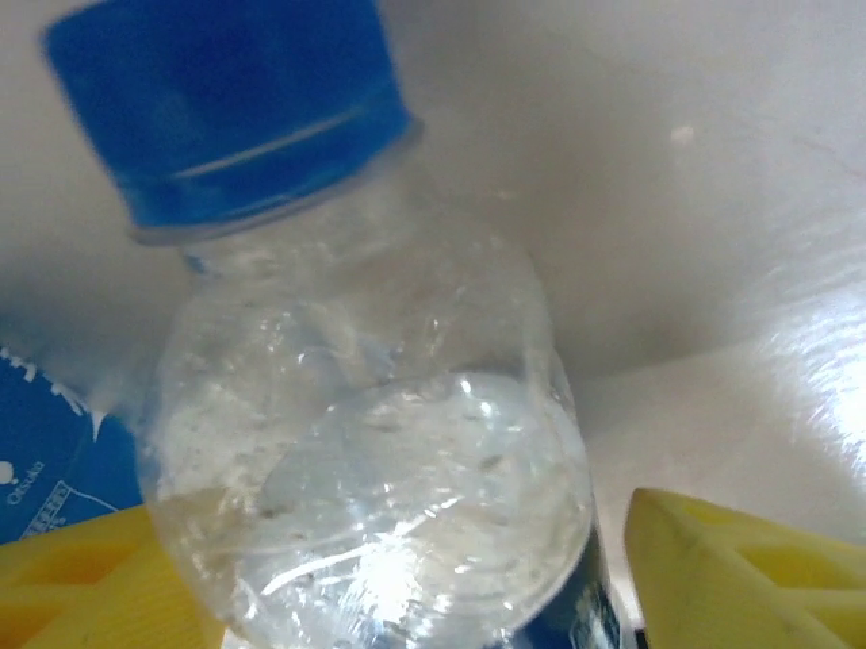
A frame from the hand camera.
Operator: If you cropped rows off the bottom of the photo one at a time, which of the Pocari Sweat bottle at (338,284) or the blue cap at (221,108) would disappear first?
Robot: the Pocari Sweat bottle
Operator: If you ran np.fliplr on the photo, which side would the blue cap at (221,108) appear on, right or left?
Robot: right
